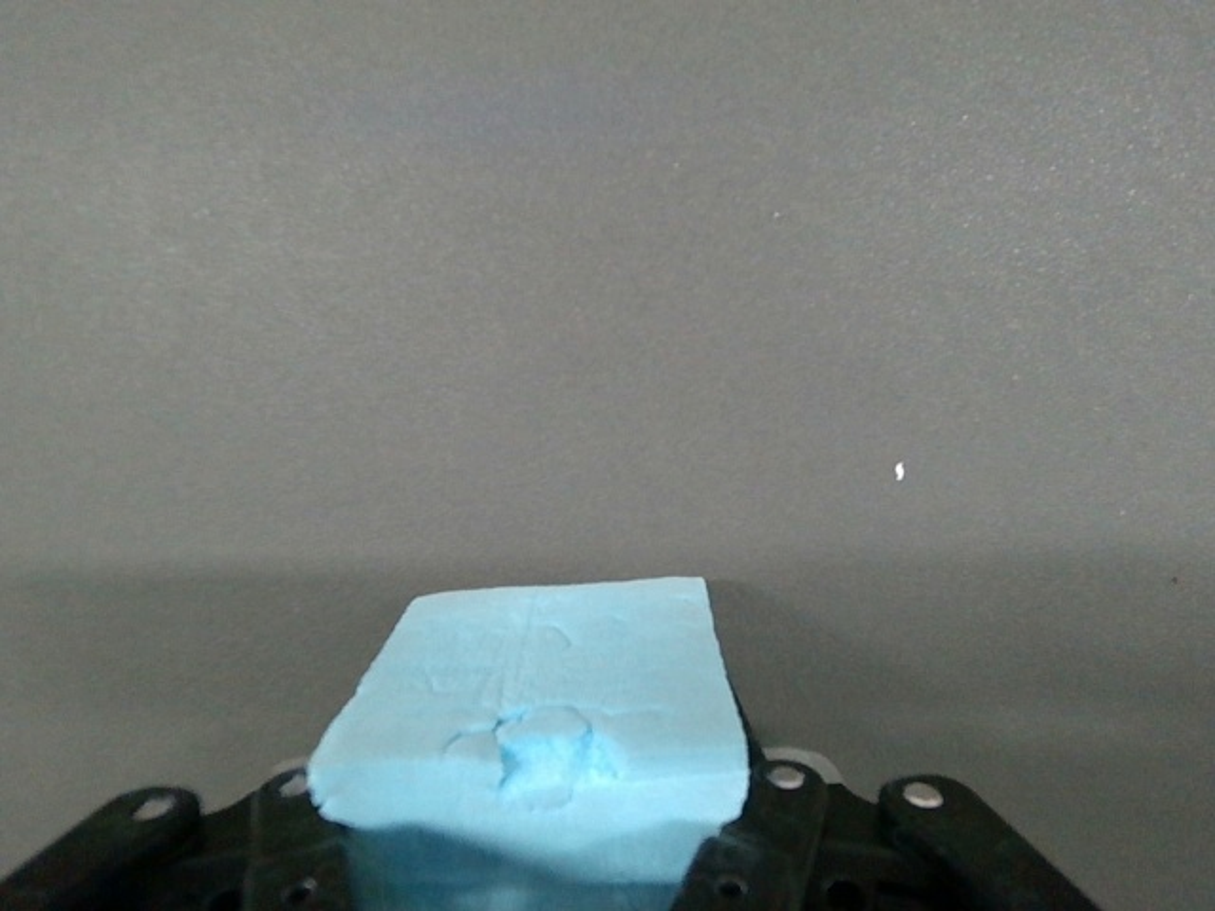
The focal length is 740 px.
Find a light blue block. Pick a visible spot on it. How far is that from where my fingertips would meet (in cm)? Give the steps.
Where the fingertips would meet: at (567, 741), depth ≈ 16.4 cm
Light blue block: at (551, 731), depth ≈ 10.3 cm
Ahead = object depth - fingertip depth = 10.3 - 16.4 = -6.1 cm
Right of the fingertips ≈ 0.2 cm
Down from the fingertips ≈ -2.5 cm
Total distance = sqrt(ahead^2 + right^2 + down^2) = sqrt((-6.1)^2 + 0.2^2 + (-2.5)^2) = 6.6 cm
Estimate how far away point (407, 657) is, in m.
0.126
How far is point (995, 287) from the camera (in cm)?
15.3
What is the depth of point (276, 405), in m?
0.168
